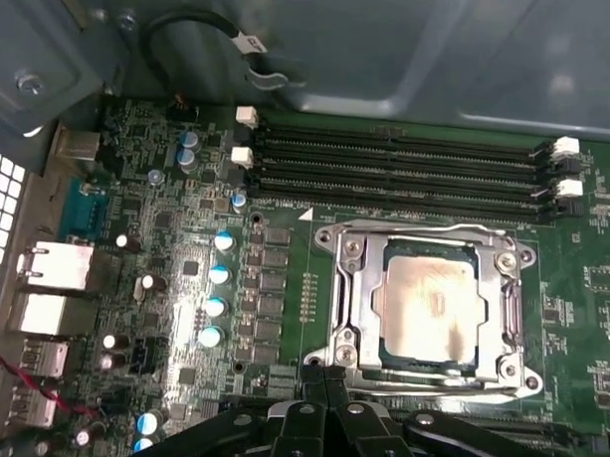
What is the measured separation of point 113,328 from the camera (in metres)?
0.168

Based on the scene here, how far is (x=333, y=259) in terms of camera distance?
0.583 ft

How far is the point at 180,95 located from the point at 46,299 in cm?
10.2

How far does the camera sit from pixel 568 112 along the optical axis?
7.20 inches

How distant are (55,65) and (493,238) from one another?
0.185 meters

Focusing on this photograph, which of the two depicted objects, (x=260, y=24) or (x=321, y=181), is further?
(x=321, y=181)

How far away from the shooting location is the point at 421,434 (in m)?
0.102

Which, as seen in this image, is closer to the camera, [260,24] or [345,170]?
[260,24]

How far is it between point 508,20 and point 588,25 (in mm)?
27

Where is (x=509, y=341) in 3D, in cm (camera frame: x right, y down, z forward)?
(8.8, 4.9, 17.0)

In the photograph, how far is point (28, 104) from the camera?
0.126 meters

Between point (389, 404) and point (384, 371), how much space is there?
0.047ft

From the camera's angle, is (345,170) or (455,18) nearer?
(455,18)

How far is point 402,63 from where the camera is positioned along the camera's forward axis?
0.539 ft

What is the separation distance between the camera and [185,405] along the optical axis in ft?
0.532

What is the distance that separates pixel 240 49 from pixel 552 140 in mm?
146

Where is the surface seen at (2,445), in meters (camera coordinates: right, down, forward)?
(-0.108, 0.078, 0.137)

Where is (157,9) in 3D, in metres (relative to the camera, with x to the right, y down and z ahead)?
(-0.053, -0.079, 0.141)

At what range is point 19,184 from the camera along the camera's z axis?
142mm

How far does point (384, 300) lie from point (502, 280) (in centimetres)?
5.5

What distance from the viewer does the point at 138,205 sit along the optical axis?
181 mm
